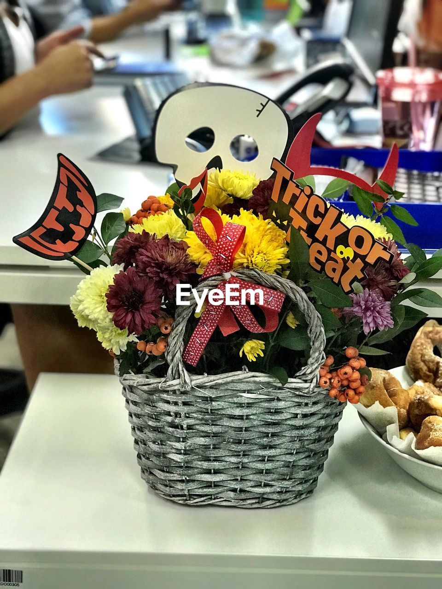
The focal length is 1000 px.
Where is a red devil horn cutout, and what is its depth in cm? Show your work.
Position in the image: (306, 168)
Endpoints: (290, 147), (393, 180)
Size in the image = √((393 − 290)² + (180 − 147)²) = 108 px
Physical size ≈ 11.7 cm
Distance from the camera = focal length × physical size ÷ size in the image = 1000 × 11.7 ÷ 108 = 108.3 cm
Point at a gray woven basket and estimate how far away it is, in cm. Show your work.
Position in the image: (233, 423)
Endpoints: (138, 453), (327, 395)
Size in the image = √((327 − 138)² + (453 − 395)²) = 198 px
Physical size ≈ 22.0 cm
Distance from the camera = focal length × physical size ÷ size in the image = 1000 × 22.0 ÷ 198 = 111.1 cm
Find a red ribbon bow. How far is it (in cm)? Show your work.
Position in the image: (223, 309)
Endpoints: (216, 210), (229, 333)
Size in the image = √((229 − 216)² + (333 − 210)²) = 124 px
Physical size ≈ 12.7 cm
Distance from the camera = focal length × physical size ÷ size in the image = 1000 × 12.7 ÷ 124 = 102.4 cm
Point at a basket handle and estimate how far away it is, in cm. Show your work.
Position in the image: (264, 281)
Endpoints: (169, 337), (320, 317)
Size in the image = √((320 − 169)² + (337 − 317)²) = 152 px
Physical size ≈ 15.9 cm
Distance from the camera = focal length × physical size ÷ size in the image = 1000 × 15.9 ÷ 152 = 104.6 cm
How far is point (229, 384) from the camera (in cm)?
107.2
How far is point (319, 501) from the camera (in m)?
1.21
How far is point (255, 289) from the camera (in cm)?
102.1
